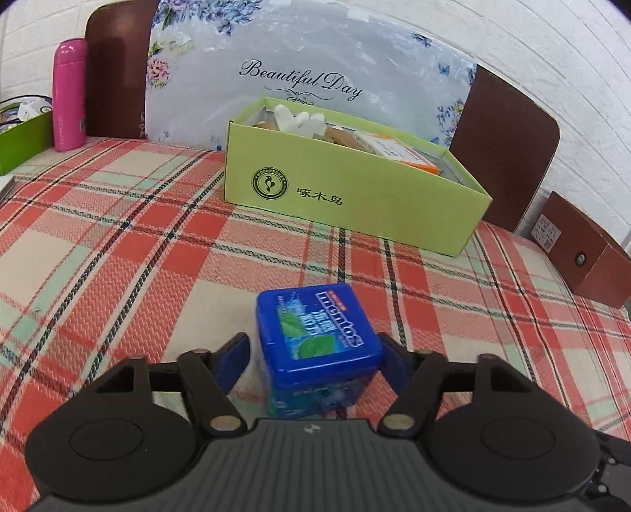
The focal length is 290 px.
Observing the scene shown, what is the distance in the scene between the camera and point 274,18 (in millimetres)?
288

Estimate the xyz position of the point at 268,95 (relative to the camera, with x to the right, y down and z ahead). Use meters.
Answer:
(-0.060, -0.242, 0.362)

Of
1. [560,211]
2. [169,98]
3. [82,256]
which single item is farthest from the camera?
[560,211]

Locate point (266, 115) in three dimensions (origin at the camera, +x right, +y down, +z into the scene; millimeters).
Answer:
(-61, -208, 363)

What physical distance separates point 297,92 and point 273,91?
0.112 ft

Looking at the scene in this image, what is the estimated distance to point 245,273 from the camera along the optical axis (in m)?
0.23

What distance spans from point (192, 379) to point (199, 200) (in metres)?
0.24

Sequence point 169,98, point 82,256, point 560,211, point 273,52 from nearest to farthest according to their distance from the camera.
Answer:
1. point 82,256
2. point 273,52
3. point 169,98
4. point 560,211

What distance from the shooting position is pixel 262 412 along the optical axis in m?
0.15

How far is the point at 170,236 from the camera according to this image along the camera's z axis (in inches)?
9.33

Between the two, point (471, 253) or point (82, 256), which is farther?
point (471, 253)

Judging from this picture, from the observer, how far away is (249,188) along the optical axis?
0.924ft

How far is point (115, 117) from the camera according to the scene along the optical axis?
0.37 meters

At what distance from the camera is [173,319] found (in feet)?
0.59

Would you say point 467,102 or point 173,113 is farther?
point 173,113

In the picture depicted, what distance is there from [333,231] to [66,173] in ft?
1.17

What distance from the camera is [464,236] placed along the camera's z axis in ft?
0.99

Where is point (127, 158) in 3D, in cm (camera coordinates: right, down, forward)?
(-25.4, -15.0, 32.8)

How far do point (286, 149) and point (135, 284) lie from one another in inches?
6.84

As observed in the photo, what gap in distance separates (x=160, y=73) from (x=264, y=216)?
12.07 inches

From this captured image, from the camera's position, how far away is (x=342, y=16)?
0.28 metres

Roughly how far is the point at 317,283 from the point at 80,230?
0.751ft

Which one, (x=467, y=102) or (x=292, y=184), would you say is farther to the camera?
(x=467, y=102)
